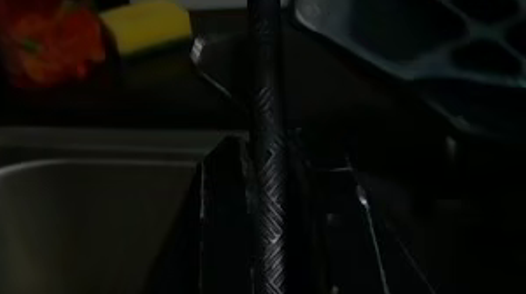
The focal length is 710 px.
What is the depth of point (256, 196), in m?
0.087
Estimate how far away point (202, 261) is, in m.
0.077
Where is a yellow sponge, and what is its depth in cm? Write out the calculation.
Pixel: (156, 23)
Edges: (111, 35), (187, 13)
Apparent span = √((187 - 111)² + (35 - 13)²) = 79 px
Real span ≈ 7.4 cm
Distance = focal length × real span / apparent span = 710 × 7.4 / 79 = 66.5 cm
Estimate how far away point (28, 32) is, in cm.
58.8
